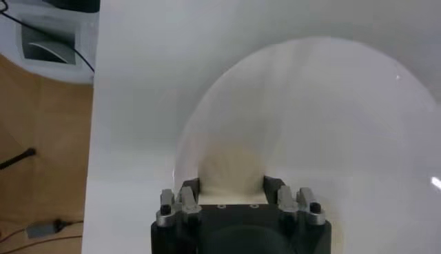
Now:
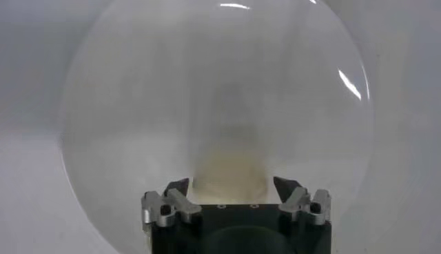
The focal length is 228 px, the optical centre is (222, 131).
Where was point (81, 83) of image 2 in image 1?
[196, 130]
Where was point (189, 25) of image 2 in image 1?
[289, 88]
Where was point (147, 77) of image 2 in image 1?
[246, 128]
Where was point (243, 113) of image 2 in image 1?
[323, 167]
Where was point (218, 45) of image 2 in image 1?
[310, 107]
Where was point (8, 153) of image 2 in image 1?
[127, 176]
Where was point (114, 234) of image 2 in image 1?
out of view
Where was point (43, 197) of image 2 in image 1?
[146, 215]
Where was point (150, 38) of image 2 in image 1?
[255, 97]
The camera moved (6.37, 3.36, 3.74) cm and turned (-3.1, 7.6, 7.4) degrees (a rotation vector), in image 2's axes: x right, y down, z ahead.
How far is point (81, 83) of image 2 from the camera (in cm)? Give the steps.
Same point in image 1: (196, 130)
Lens distortion: small
Corrected for the turn = (196, 130) rotated by (3.1, -7.6, -7.4) degrees = (164, 123)
Disparity in x = 164 − 81 = 83 px
Pixels from centre = 164 − 222 = -58 px
Depth = (focal length × move right − pixels from centre × move ahead) / disparity = (228 × 6.37 − (-58) × 3.74) / 83 = (1452.36 − (-216.92)) / 83 = 1669.28 / 83 = 20.1 cm
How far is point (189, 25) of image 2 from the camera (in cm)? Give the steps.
Same point in image 1: (289, 88)
Lens distortion: small
Corrected for the turn = (289, 88) rotated by (3.1, -7.6, -7.4) degrees = (251, 70)
Disparity in x = 251 − 189 = 62 px
Pixels from centre = 251 − 222 = 29 px
Depth = (focal length × move right − pixels from centre × move ahead) / disparity = (228 × 6.37 − 29 × 3.74) / 62 = (1452.36 − 108.46) / 62 = 1343.9 / 62 = 21.7 cm
